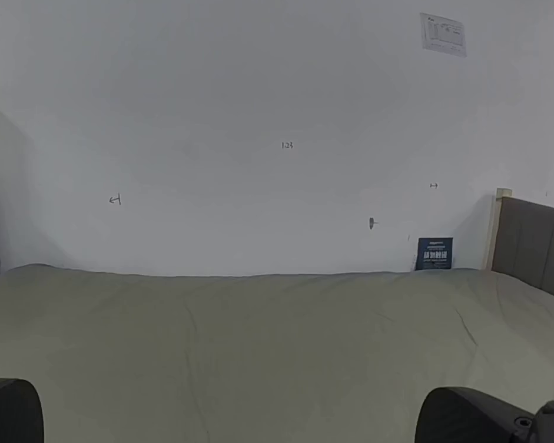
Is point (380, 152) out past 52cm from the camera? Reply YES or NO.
YES
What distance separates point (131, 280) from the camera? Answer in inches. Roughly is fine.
Maybe 41in.
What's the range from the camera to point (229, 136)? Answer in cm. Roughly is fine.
115cm or so.
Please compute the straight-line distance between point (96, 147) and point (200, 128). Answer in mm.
approx 402mm
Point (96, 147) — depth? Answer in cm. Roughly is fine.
Approximately 110cm.
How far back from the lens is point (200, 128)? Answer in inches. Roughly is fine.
45in or so.
